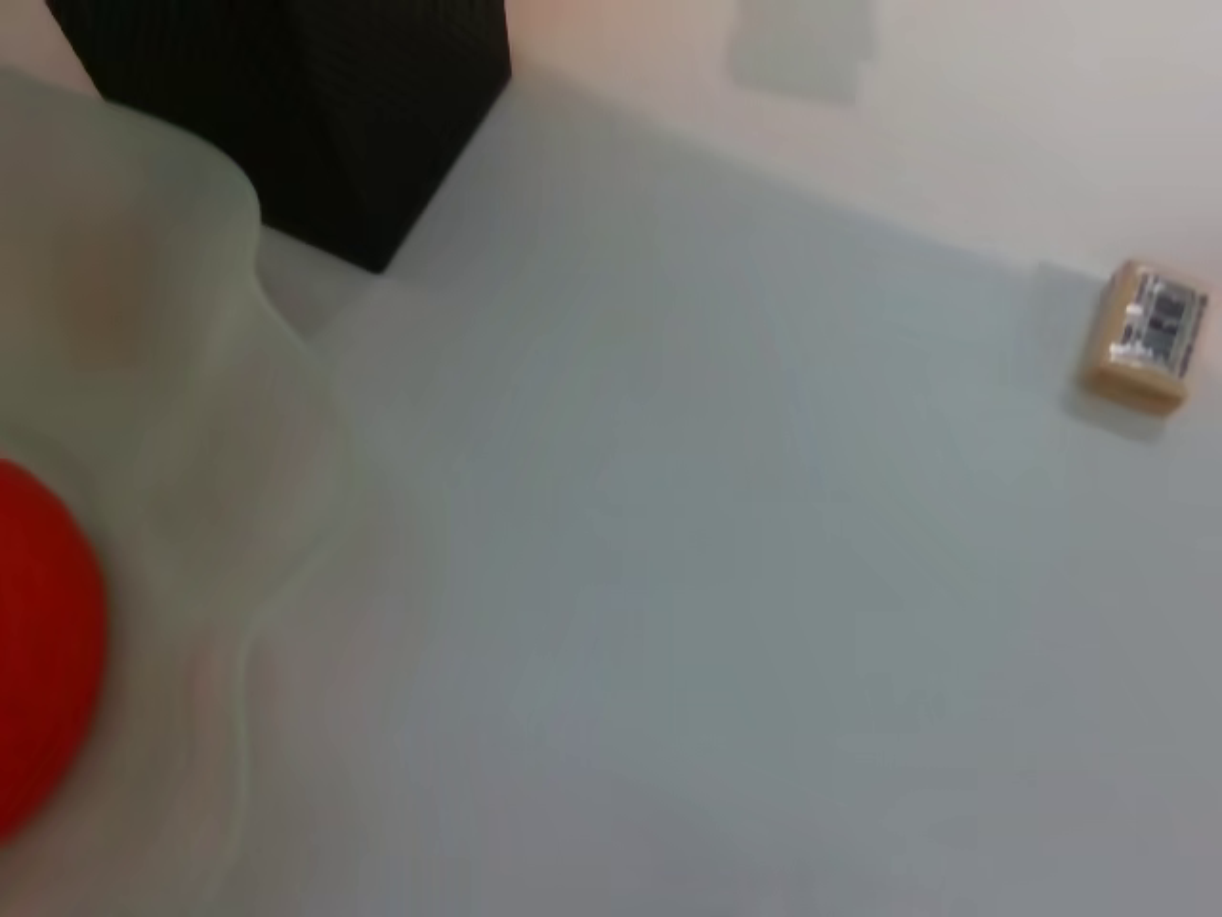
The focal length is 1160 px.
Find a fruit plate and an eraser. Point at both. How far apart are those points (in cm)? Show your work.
Fruit plate: at (170, 384), depth ≈ 27.3 cm
Eraser: at (1148, 335), depth ≈ 27.8 cm
Offset across the image ≈ 23.0 cm
Depth offset = 27.8 - 27.3 = 0.5 cm
Total distance = √(offset across the image² + depth offset²) = √(23.0² + 0.5²) = 23.0 cm
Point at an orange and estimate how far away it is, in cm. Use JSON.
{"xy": [39, 648], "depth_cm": 23.5}
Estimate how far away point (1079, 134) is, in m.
0.313
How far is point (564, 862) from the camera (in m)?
0.242
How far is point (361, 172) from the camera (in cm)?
26.5
